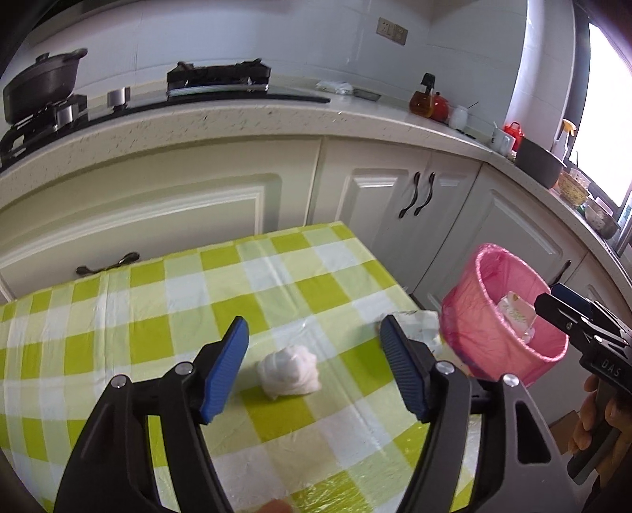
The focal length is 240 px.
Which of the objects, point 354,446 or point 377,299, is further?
point 377,299

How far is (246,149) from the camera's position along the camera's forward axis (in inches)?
11.62

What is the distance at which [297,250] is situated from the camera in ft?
1.21

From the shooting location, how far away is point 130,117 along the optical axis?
7.29 inches

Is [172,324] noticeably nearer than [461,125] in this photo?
Yes

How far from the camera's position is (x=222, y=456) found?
152mm

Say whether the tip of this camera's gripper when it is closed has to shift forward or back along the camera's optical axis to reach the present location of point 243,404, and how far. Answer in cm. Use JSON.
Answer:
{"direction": "forward", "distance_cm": 6.4}

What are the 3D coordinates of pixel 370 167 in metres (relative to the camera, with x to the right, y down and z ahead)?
(0.104, -0.173, 0.425)

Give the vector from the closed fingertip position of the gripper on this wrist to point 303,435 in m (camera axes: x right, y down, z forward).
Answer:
(-0.010, 0.127, 0.051)

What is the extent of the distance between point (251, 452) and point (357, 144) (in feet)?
1.45

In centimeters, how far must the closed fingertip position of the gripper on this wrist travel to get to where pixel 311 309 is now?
16.5

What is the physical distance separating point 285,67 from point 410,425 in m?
0.99

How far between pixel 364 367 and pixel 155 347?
23.2cm

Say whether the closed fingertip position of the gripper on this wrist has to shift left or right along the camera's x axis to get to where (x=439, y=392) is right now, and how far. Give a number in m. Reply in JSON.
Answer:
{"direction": "right", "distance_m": 0.042}

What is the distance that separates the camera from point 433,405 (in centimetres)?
6.1

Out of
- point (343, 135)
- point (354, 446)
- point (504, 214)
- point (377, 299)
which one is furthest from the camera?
point (504, 214)

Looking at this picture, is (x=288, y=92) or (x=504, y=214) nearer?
(x=288, y=92)

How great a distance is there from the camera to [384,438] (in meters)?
0.18

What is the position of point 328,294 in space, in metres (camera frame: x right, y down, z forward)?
(0.018, 0.045, 0.315)

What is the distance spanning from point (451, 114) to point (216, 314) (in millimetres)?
1053

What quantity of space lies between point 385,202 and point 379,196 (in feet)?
0.10

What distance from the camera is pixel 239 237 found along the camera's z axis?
39.0cm

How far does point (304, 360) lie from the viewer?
0.655 ft

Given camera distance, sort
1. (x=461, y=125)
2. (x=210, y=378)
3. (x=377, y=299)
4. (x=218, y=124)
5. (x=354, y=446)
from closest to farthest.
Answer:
(x=210, y=378), (x=354, y=446), (x=218, y=124), (x=377, y=299), (x=461, y=125)

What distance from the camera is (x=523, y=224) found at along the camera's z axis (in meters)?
0.53

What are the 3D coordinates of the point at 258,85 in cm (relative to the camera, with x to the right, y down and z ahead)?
(-11.2, -34.7, 38.7)

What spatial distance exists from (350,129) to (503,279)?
39.7cm
